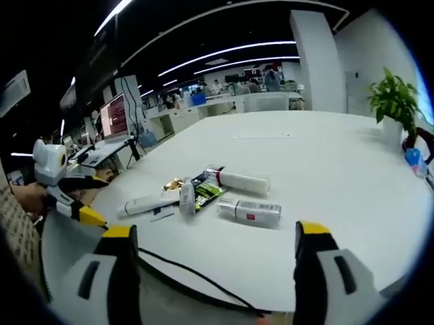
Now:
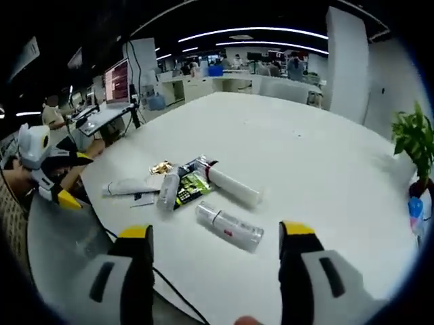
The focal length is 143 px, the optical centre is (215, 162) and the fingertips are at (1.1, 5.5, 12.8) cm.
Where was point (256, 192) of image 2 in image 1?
[264, 180]
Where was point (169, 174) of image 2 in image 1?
[185, 185]
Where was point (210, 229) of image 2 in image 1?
[233, 220]
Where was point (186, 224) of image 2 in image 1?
[210, 221]
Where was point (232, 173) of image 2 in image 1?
[239, 172]
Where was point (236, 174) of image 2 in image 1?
[243, 172]
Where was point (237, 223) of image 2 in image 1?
[256, 206]
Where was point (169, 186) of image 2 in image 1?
[187, 193]
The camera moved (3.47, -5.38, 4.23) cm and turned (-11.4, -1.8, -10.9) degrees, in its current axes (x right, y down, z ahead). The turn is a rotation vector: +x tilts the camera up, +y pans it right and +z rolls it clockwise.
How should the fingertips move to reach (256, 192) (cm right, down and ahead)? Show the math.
In image 1: (264, 180)
Lens distortion: small
Corrected for the turn = (264, 180) rotated by (11.4, 1.8, 10.9) degrees = (267, 161)
Parallax in y = 161 - 192 = -31 px
Pixels from centre = 161 - 162 = -1 px
Depth = (focal length · move down - pixels from centre · move ahead) / parallax = (143 · (-5.38) - (-1) · 4.23) / (-31) = (-769.34 - (-4.23)) / (-31) = -765.11 / (-31) = 24.7 cm
Right of the camera ≈ 7.5 cm
Down from the camera ≈ 5.5 cm
From the fingertips = (right, down, depth) - fingertips = (7.5, 5.5, 24.7) - (1.1, 5.5, 12.8) = (6.4, 0.0, 11.9) cm
Between the fingers? no
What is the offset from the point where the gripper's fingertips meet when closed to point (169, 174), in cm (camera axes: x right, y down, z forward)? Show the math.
In image 1: (185, 185)
Lens distortion: small
Corrected for the turn = (185, 185) rotated by (11.4, 1.8, 10.9) degrees = (189, 151)
Parallax in y = 151 - 174 = -23 px
Pixels from centre = 151 - 162 = -11 px
Depth = (focal length · move down - pixels from centre · move ahead) / parallax = (143 · (-5.38) - (-11) · 4.23) / (-23) = (-769.34 - (-46.53)) / (-23) = -722.81 / (-23) = 31.4 cm
Right of the camera ≈ -10.4 cm
Down from the camera ≈ 2.8 cm
From the fingertips = (right, down, depth) - fingertips = (-10.4, 2.8, 31.4) - (1.1, 5.5, 12.8) = (-11.5, -2.7, 18.6) cm
Between the fingers? no
